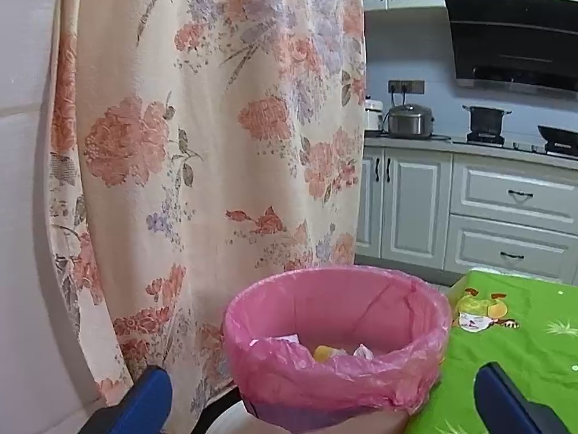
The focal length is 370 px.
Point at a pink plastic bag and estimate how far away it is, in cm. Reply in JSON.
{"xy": [392, 313], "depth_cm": 47.9}
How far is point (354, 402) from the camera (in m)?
0.28
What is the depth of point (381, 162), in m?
1.97
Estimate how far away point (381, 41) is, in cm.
223.1
